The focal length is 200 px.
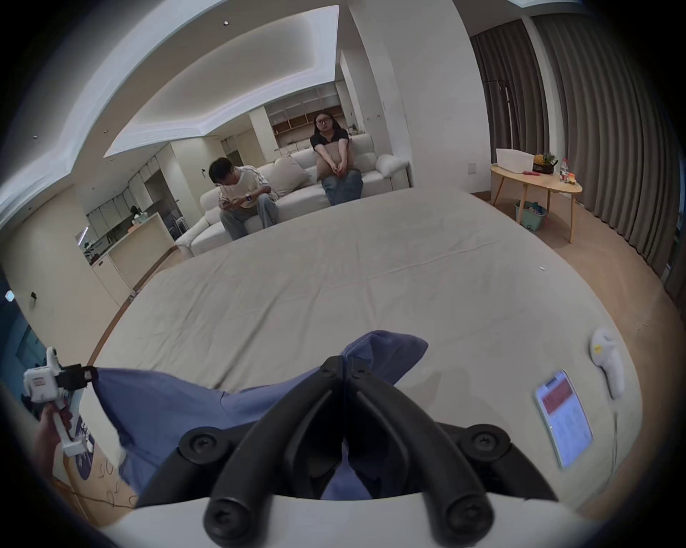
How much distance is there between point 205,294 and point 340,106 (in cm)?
557.6

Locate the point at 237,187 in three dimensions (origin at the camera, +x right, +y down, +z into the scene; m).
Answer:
(-0.929, -0.771, 1.535)

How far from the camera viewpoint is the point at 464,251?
424 mm

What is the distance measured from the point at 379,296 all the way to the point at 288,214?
1.605 m

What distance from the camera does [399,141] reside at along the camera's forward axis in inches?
59.43

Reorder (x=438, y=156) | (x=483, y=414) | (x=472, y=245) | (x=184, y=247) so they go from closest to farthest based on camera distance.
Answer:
(x=483, y=414) → (x=472, y=245) → (x=438, y=156) → (x=184, y=247)

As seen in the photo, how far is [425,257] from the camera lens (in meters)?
0.446

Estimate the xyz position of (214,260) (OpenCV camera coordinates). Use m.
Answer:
(-0.604, -0.067, 0.836)

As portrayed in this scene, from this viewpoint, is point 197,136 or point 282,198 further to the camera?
point 197,136

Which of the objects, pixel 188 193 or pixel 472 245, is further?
pixel 188 193

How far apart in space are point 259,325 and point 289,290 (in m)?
0.115

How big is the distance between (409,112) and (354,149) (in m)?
0.850

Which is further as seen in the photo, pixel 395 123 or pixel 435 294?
pixel 395 123

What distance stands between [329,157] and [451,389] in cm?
185.0

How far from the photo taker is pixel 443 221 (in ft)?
1.812

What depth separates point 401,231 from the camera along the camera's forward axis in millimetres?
564

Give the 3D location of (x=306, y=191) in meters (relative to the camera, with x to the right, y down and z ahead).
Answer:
(-0.343, -0.789, 1.818)

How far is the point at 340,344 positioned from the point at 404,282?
181 millimetres

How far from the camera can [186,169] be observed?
11.623 feet

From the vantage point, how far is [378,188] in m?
1.642

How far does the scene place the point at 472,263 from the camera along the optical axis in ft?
1.268

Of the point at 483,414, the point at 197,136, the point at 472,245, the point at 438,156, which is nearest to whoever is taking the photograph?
the point at 483,414

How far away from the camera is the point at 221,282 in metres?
0.630
